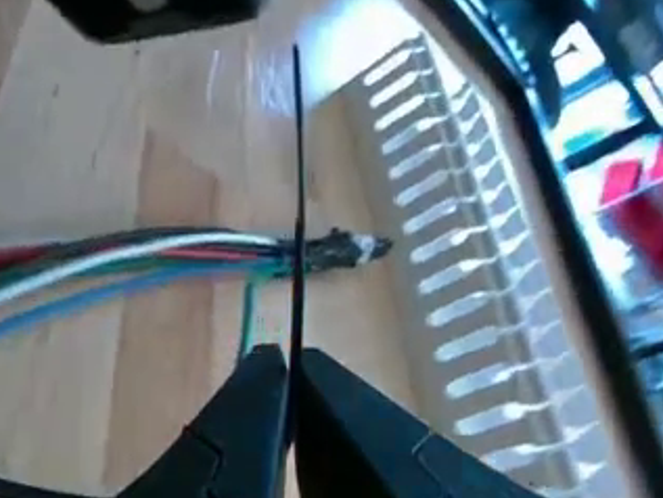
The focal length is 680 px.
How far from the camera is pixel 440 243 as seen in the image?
0.931 ft

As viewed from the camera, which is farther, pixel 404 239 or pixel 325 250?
pixel 404 239

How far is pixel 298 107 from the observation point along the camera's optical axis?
0.297 m

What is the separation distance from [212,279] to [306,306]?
0.044m

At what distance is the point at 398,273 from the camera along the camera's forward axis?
29.1 centimetres

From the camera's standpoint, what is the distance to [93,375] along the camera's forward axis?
145 mm

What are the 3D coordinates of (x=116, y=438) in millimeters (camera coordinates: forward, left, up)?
(142, 47, -41)

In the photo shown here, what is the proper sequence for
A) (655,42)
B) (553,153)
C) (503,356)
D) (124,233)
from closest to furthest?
1. (124,233)
2. (503,356)
3. (553,153)
4. (655,42)

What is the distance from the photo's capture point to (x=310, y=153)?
286 mm

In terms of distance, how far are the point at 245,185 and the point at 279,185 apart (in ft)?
0.071

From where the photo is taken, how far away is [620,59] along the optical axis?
2318mm

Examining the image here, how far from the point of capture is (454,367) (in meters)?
0.265

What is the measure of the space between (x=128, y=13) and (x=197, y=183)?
0.287 ft

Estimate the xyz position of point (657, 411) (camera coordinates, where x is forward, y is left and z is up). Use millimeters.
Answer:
(475, -210, -106)

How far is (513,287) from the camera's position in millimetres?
262

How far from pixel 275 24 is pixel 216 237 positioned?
15.5cm

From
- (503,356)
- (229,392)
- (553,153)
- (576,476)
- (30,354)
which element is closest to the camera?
(229,392)

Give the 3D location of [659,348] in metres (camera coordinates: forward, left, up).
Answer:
(3.307, -1.464, -0.453)

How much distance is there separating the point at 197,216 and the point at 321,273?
2.37 inches

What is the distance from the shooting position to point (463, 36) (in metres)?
0.629

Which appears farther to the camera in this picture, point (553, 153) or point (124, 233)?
point (553, 153)

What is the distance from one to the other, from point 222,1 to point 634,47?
8.005 feet

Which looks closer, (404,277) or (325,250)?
(325,250)
